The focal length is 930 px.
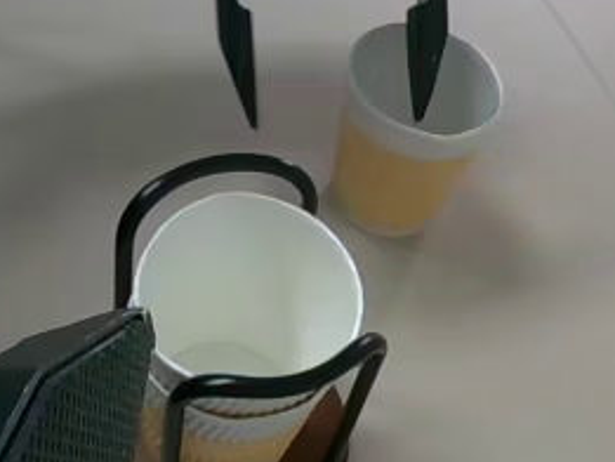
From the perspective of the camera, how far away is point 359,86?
16.05 inches

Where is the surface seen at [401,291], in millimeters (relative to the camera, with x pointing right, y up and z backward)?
(44, -28, -430)

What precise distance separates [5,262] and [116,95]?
0.108 m

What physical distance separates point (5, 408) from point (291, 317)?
245 millimetres

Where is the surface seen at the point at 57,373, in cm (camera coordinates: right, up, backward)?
(-2.1, -1.2, -8.1)

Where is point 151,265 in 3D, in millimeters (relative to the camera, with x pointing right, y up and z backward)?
(-47, -11, -291)

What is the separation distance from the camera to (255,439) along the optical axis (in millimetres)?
296

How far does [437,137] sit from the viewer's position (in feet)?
1.280

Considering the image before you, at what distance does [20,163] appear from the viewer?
43.3 cm

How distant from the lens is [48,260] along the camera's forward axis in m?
0.406

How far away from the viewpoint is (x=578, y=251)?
464mm

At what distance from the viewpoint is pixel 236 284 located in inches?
12.49

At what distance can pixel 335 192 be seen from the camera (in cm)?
45.7

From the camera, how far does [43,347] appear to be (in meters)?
0.088

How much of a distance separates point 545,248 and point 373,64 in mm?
131

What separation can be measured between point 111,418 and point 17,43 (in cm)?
41.8

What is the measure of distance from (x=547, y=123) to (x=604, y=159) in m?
0.037
